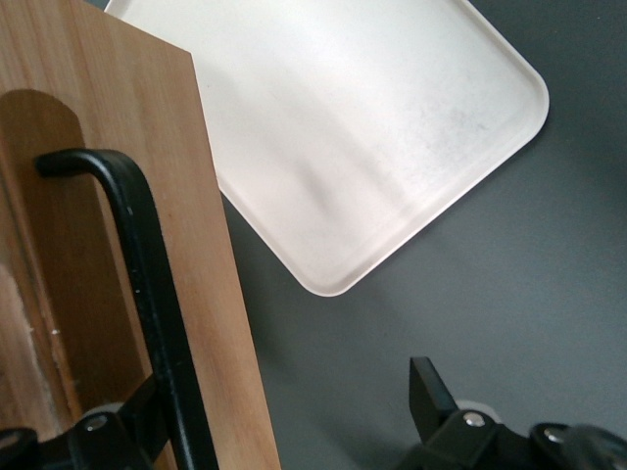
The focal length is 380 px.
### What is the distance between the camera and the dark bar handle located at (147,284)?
about 11.1 centimeters

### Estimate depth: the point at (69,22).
about 14.7 centimeters

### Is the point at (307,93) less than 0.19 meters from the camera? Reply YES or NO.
NO

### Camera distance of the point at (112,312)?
about 14.2 centimeters

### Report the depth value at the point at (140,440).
about 10.6 centimeters

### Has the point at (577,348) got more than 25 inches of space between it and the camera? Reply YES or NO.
NO

